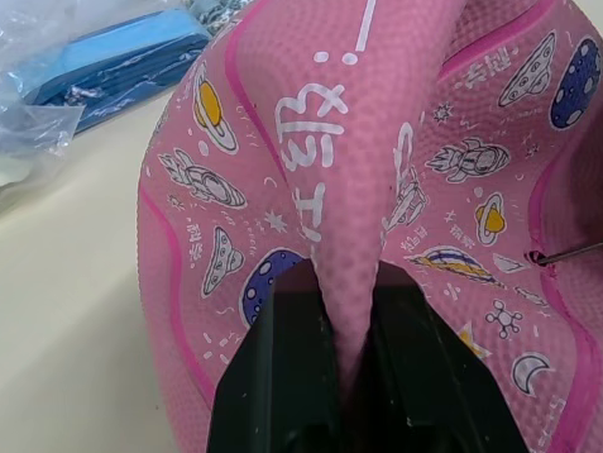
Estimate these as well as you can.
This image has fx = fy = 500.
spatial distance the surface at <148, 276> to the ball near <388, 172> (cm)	10.6
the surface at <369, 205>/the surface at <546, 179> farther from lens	surface at <546, 179>
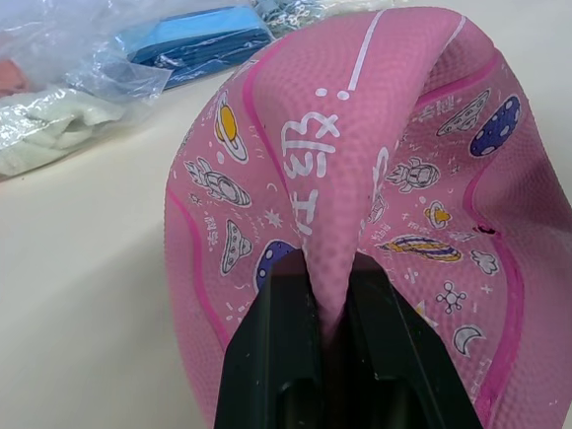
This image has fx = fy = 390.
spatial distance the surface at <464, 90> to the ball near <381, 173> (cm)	7.0
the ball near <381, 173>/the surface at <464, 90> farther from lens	surface at <464, 90>
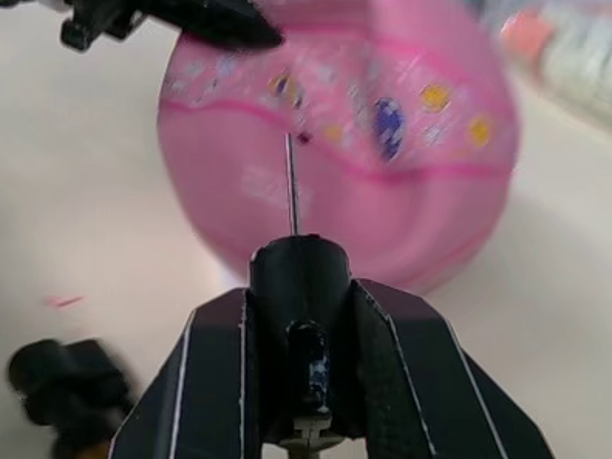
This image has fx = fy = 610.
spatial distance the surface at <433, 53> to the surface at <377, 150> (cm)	4.5
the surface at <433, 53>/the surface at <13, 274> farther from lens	surface at <13, 274>
